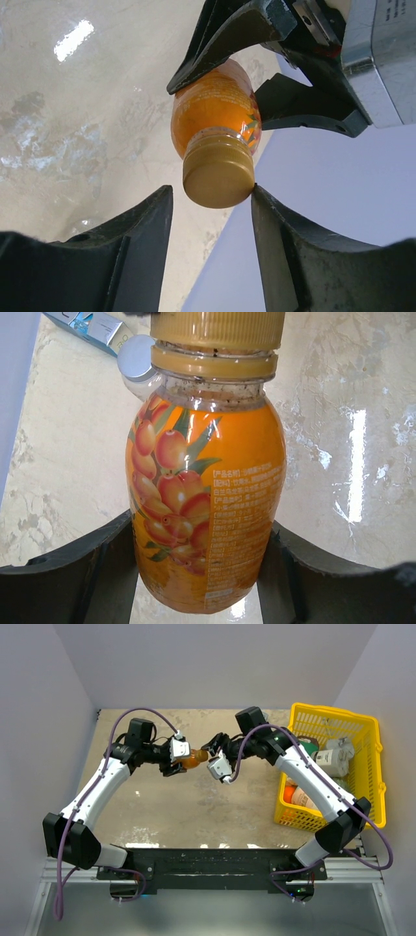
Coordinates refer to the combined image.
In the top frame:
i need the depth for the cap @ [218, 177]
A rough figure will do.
5 in

